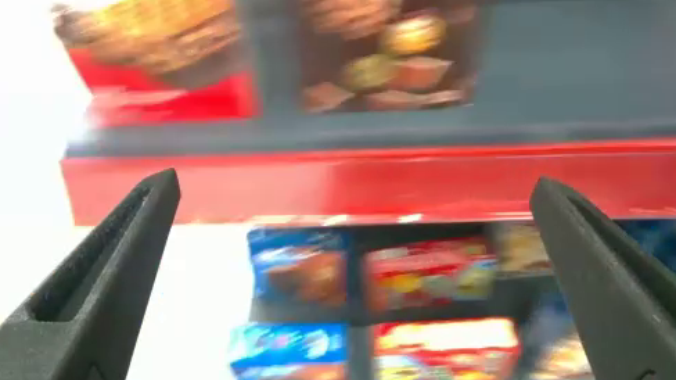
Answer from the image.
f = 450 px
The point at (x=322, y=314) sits 22.1 inches from the camera.
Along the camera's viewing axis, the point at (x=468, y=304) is 21.9 inches out.
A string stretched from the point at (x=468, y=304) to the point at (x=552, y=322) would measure 5.5 inches.
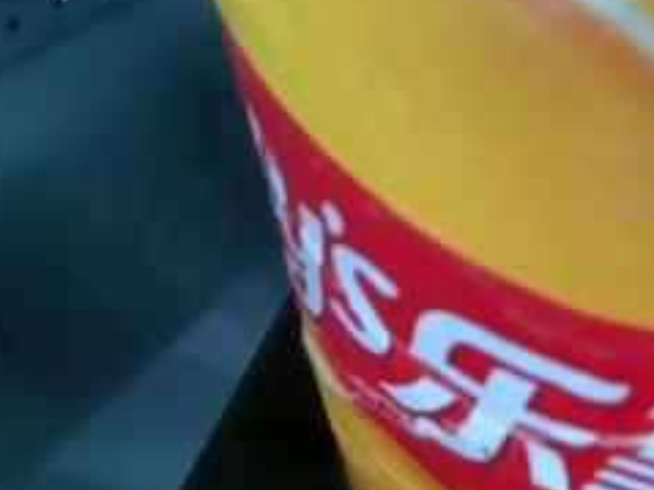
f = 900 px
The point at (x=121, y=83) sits 15.7 inches from the camera.
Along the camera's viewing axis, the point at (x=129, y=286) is 12.7 inches out.
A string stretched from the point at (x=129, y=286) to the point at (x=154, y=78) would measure 4.7 inches.
